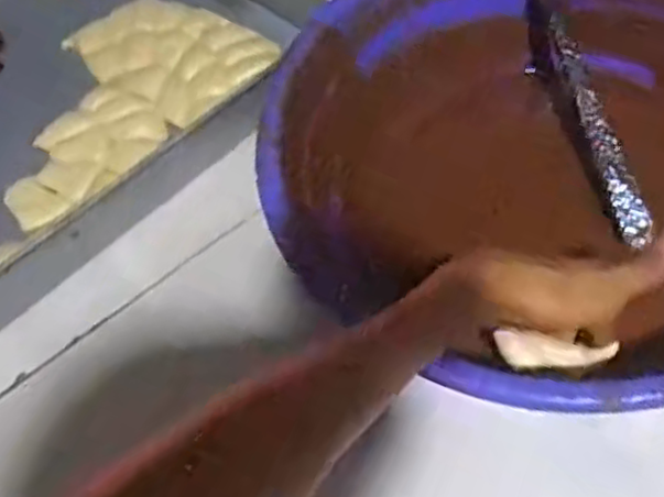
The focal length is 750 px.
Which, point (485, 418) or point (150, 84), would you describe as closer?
point (485, 418)

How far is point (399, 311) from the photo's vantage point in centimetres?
52.7

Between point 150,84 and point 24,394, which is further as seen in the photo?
point 150,84

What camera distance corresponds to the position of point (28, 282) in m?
0.65

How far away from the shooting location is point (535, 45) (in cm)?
65.8

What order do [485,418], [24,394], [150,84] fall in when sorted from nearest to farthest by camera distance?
[485,418] → [24,394] → [150,84]

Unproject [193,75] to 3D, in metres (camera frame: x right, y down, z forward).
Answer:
(-0.133, -0.174, 0.764)

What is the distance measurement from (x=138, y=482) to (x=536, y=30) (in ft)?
1.60

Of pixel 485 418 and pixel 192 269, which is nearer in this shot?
pixel 485 418

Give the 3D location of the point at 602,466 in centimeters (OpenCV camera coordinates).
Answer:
(18.9, 15.1, 51.5)

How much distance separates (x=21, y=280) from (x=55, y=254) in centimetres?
3.0

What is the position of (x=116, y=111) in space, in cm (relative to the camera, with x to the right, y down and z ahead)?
(-19.9, -13.4, 75.2)

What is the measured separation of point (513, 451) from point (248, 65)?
0.43m

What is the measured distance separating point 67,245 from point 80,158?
0.11m

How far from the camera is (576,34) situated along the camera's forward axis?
63.5cm

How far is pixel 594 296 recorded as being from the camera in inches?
15.19

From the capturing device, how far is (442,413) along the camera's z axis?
1.783 feet

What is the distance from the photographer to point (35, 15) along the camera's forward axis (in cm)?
92.0

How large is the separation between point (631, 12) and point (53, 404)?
572 millimetres

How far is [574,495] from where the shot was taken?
20.00 inches

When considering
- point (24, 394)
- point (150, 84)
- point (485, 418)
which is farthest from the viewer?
point (150, 84)

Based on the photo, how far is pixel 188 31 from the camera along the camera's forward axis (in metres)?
0.80

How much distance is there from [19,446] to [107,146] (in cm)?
26.2
